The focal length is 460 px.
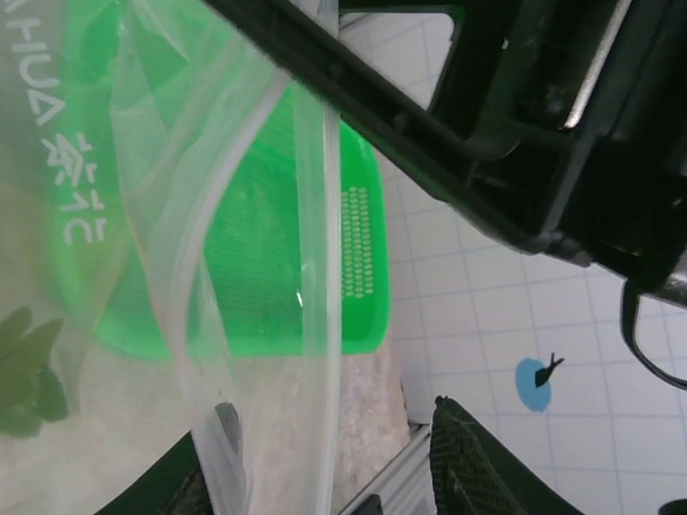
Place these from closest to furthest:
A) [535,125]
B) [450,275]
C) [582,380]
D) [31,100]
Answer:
[535,125]
[31,100]
[582,380]
[450,275]

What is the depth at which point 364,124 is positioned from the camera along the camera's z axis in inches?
3.36

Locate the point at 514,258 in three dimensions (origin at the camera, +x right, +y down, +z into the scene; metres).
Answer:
(0.263, 0.002, 0.718)

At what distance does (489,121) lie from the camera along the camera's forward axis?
8.2cm

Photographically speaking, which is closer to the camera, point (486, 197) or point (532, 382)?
point (486, 197)

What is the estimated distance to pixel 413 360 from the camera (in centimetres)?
81.2

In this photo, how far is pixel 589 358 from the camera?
0.67 metres

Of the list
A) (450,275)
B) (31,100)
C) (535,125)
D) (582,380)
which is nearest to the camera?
(535,125)

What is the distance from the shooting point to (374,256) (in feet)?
1.77

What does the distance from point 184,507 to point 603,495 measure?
800 millimetres

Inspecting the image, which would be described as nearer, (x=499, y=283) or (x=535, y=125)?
(x=535, y=125)

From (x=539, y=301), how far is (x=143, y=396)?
1.878ft

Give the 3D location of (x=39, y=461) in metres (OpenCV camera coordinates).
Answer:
(-0.198, 0.133, 0.289)

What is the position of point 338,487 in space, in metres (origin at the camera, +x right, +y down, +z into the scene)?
(-0.006, 0.280, 0.555)

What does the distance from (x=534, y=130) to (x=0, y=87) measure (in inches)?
14.40

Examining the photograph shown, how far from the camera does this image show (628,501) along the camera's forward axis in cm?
66.1

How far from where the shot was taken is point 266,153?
0.53 meters

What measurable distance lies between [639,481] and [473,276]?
1.208 feet

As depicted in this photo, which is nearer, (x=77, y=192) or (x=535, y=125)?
(x=535, y=125)

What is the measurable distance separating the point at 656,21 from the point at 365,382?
2.010 feet

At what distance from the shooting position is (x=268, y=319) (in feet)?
1.59

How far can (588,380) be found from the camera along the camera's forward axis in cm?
67.6

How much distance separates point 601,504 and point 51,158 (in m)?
0.81
